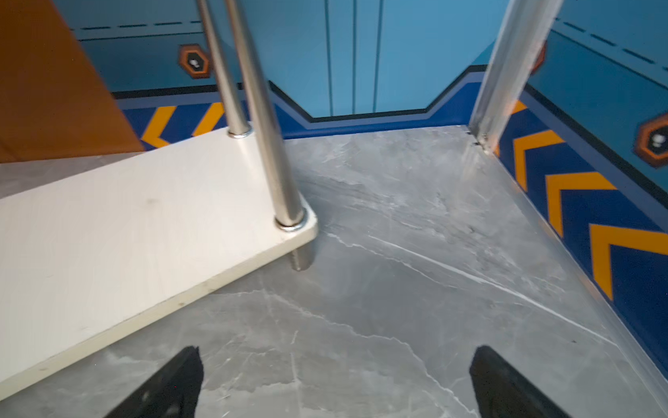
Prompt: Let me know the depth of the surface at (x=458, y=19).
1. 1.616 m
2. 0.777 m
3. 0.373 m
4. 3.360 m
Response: 3. 0.373 m

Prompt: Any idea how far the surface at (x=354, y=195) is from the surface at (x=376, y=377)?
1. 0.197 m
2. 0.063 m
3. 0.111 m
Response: 1. 0.197 m

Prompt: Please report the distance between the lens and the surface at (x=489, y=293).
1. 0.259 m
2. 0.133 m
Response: 1. 0.259 m

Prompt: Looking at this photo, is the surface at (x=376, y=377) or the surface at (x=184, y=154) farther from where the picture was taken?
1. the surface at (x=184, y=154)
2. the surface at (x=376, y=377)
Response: 1. the surface at (x=184, y=154)

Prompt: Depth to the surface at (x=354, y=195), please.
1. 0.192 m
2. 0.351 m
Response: 2. 0.351 m

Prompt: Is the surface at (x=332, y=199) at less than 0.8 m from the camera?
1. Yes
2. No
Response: 1. Yes

